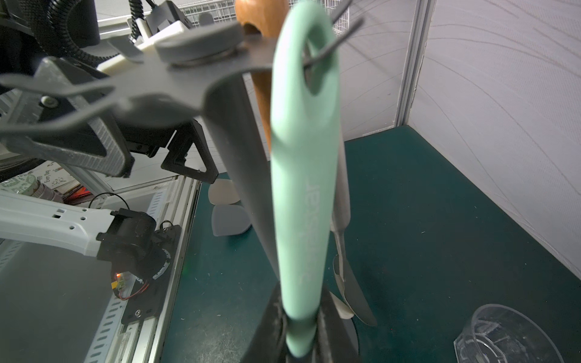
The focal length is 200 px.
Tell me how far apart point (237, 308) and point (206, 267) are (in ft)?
0.39

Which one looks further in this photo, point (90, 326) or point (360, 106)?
point (360, 106)

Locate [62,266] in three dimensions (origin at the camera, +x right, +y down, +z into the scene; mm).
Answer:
(-584, 205, 505)

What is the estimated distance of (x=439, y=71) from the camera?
55.1 centimetres

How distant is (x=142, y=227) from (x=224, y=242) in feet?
0.56

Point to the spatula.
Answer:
(303, 188)

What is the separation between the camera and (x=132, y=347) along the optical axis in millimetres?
365

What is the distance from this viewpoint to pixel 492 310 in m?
0.27

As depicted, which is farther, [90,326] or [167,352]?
[90,326]

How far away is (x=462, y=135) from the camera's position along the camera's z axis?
20.78 inches

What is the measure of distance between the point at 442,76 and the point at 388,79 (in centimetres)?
14.0

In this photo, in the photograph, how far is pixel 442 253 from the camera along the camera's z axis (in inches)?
16.28

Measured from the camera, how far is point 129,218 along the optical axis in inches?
15.06

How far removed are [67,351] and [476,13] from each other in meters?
1.01

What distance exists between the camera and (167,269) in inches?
17.81

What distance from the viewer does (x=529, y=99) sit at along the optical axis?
373mm

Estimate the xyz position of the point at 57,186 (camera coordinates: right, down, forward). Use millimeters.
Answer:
(-825, 29, 698)

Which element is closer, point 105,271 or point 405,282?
point 405,282
